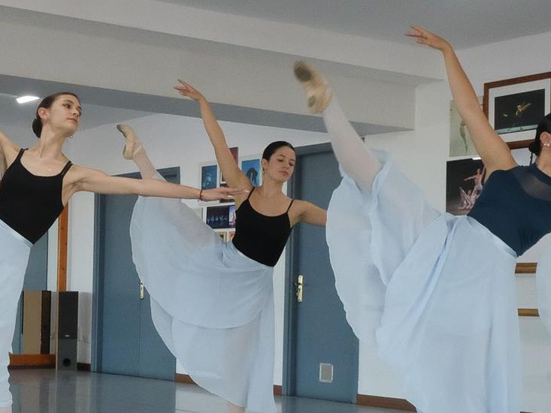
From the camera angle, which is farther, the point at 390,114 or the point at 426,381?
the point at 390,114

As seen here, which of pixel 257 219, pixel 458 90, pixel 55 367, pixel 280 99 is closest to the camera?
pixel 458 90

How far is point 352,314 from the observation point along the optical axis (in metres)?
4.70

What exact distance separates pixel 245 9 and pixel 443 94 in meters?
2.08

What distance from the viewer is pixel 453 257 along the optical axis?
4206 millimetres

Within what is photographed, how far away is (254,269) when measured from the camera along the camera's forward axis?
5666 mm

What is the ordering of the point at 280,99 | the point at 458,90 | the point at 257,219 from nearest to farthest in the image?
the point at 458,90
the point at 257,219
the point at 280,99

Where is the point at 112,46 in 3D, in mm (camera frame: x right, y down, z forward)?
(-1123, -1101, 7011)

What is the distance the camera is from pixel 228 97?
24.8 feet

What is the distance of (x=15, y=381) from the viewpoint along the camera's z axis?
9.55m

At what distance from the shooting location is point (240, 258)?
5676 mm

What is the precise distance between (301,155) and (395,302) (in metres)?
5.48

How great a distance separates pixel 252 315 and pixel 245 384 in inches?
15.0

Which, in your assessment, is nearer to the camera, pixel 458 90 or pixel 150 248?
pixel 458 90

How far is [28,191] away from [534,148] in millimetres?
2083

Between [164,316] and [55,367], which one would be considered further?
[55,367]

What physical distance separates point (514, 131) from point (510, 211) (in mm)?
3997

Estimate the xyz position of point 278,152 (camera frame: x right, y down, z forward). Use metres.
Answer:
(0.01, -0.29, 5.55)

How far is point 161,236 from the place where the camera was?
5.84 metres

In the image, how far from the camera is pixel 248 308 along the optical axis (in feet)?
18.5

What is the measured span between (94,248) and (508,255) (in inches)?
315

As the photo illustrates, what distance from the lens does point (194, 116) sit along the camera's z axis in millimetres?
8538

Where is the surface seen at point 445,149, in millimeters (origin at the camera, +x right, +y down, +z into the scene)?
(1297, -436, 8311)
